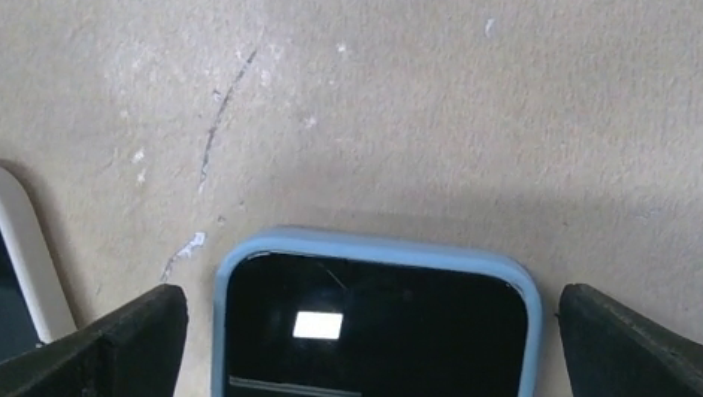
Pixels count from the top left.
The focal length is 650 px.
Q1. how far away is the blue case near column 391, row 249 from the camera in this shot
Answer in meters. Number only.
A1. 0.144

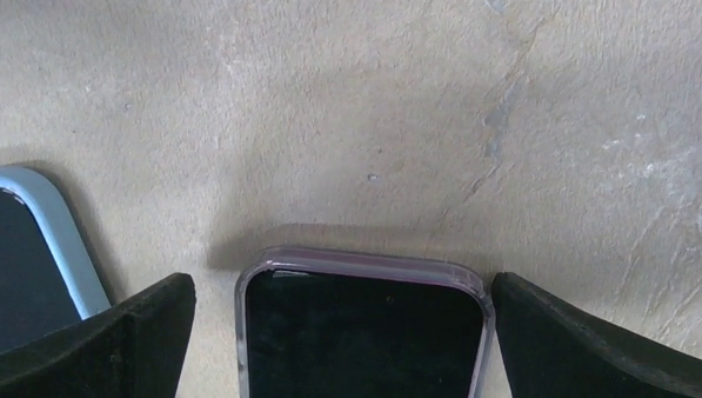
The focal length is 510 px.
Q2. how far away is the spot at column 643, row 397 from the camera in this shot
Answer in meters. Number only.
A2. 0.072

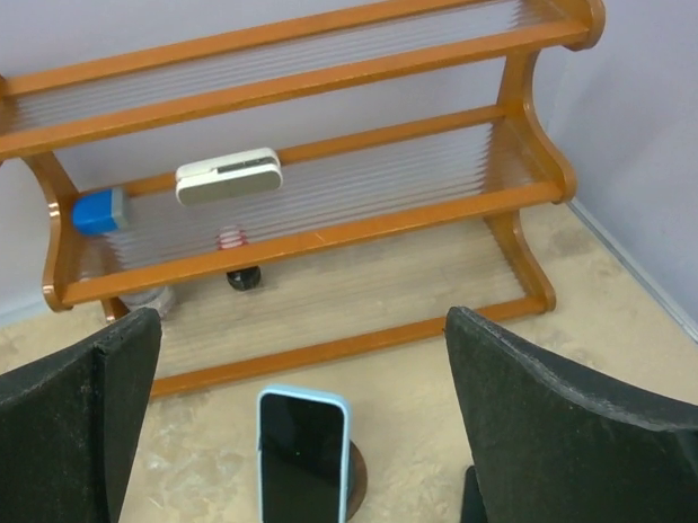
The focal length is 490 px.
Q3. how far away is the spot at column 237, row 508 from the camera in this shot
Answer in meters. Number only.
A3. 0.453

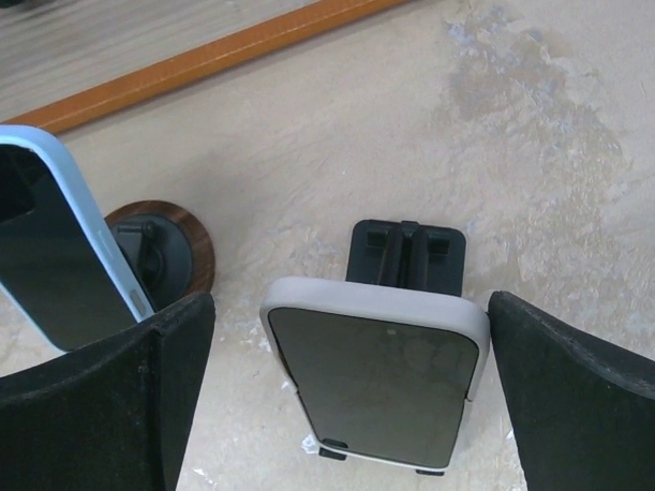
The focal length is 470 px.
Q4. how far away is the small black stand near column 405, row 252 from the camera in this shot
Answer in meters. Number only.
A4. 0.259

